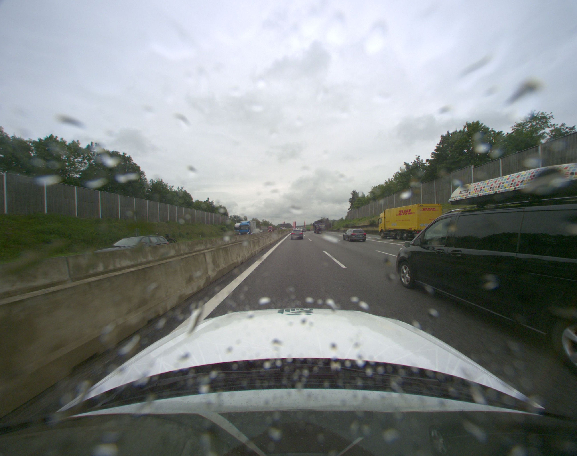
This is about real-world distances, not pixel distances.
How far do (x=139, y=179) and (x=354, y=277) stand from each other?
53835 millimetres

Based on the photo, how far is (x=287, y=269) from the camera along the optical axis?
309 inches

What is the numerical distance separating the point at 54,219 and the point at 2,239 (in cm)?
817

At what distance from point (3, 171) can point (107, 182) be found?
1292 cm

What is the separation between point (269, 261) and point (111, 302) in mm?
7044

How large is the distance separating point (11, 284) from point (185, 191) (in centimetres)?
7324

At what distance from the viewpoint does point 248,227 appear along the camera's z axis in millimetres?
54898

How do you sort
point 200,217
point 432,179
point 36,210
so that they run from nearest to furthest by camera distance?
point 36,210 → point 432,179 → point 200,217

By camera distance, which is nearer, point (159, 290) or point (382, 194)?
point (159, 290)

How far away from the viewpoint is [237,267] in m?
8.24

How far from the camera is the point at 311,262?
9382 mm

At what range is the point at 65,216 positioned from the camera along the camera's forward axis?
3086 cm

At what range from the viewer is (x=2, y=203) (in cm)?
2500

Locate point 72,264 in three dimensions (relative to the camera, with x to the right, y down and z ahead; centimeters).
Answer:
(-649, 110, 636)

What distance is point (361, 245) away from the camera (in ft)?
62.0

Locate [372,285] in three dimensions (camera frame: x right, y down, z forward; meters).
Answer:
(2.05, 1.50, 5.55)

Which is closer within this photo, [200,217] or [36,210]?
[36,210]

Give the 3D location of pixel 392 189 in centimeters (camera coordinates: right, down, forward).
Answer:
(2820, -1033, 6114)

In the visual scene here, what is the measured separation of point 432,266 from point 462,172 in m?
35.7

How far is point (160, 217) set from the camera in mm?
54255

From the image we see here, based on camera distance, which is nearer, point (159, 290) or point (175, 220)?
point (159, 290)

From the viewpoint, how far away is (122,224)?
128 feet

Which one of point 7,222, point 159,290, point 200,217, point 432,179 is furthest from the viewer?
point 200,217
